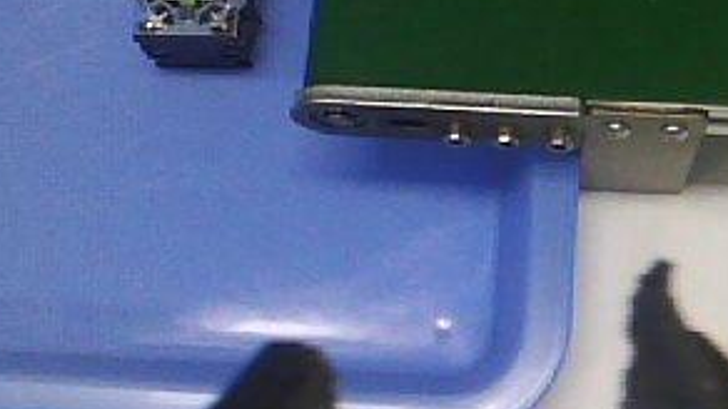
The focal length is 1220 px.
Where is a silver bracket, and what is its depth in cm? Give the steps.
Location: (641, 148)
Endpoints: (584, 146), (696, 151)
Span in the image = sqrt((696 - 584)^2 + (151 - 146)^2) = 112 px
Actual span: about 3.1 cm
Distance = focal length * actual span / span in the image = 1220 * 3.1 / 112 = 33.8 cm
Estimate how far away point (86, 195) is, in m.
0.390
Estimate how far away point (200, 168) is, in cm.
39.2
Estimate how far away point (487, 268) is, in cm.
37.8
